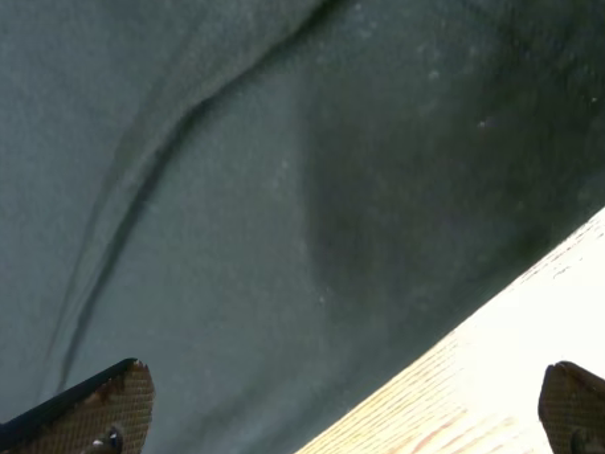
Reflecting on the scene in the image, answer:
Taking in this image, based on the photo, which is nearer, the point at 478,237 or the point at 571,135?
the point at 571,135

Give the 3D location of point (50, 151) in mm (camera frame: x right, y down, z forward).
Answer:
(-110, -33, 201)

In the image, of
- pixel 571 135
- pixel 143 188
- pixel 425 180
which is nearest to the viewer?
pixel 571 135

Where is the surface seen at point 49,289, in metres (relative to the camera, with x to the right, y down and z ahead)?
(-0.135, 0.033, 0.244)

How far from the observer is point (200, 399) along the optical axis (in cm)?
25.0

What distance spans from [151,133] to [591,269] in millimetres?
178

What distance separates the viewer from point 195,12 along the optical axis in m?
0.15

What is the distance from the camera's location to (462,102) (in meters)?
0.14

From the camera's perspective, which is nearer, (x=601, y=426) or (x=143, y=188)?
(x=601, y=426)

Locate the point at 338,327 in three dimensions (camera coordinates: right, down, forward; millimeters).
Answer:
(17, 46, 196)

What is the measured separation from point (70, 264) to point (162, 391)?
8.9 centimetres

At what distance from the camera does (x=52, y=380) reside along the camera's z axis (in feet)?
0.94

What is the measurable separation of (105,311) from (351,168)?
161 mm

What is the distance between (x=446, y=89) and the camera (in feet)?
0.45

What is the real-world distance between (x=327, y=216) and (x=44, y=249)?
0.15 metres

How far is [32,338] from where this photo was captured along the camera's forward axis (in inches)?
10.62

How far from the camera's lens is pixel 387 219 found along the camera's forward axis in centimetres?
16.5

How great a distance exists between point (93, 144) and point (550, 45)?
17.8 centimetres

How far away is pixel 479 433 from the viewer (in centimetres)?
20.0

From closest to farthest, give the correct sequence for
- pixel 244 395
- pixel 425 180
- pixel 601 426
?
pixel 601 426 → pixel 425 180 → pixel 244 395

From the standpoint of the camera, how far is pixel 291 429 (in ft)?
0.79

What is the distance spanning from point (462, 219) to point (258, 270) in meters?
0.09

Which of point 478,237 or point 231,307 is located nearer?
point 478,237
